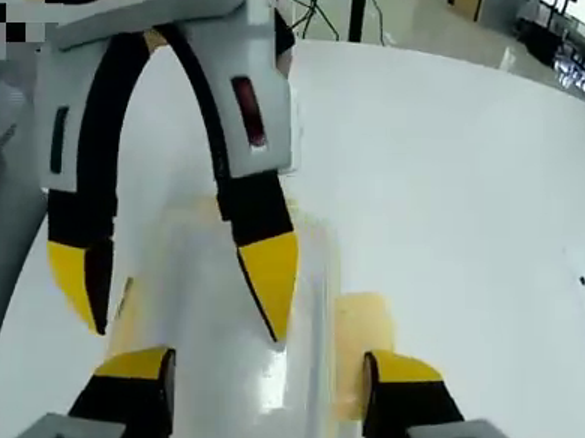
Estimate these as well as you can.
(1) How far do you reckon the container seen at (233, 371) is from pixel (404, 257)? Answer in meters.
Solution: ~0.164 m
(2) The container seen at (233, 371) vs pixel (188, 246): is the first one nearer the camera? Write 1 for yes and 0 for no.
Solution: 1
(3) Please report the distance between the lens and pixel (182, 104). Answer in meters.
Solution: ~0.381 m
(4) Estimate the true distance between pixel (188, 246) and pixel (444, 288). Answer in meters.
Solution: ~0.218 m
(5) quick check: pixel (306, 140) or pixel (239, 141) closer to cam?
Solution: pixel (239, 141)
